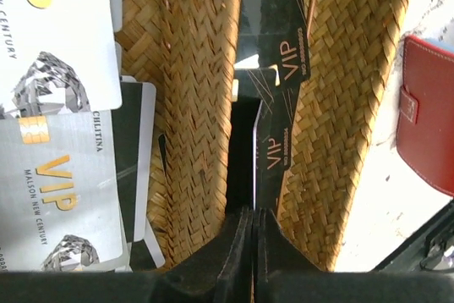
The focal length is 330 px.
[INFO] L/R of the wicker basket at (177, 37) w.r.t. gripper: left
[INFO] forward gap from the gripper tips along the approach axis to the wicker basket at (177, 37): 0.04 metres
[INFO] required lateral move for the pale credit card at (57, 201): left
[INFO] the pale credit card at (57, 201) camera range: 0.14 metres
